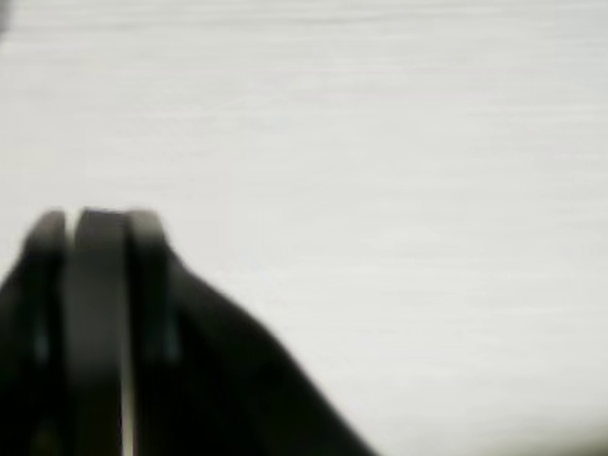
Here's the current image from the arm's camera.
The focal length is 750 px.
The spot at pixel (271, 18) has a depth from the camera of 13 inches.
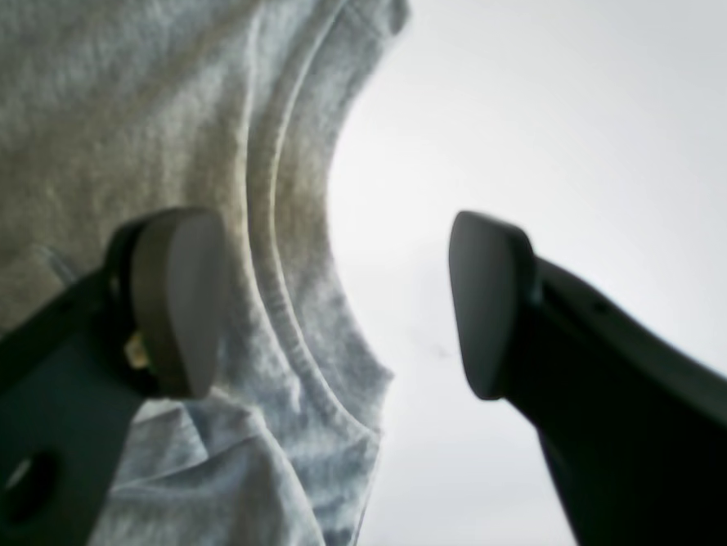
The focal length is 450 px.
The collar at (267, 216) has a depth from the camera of 7 inches.
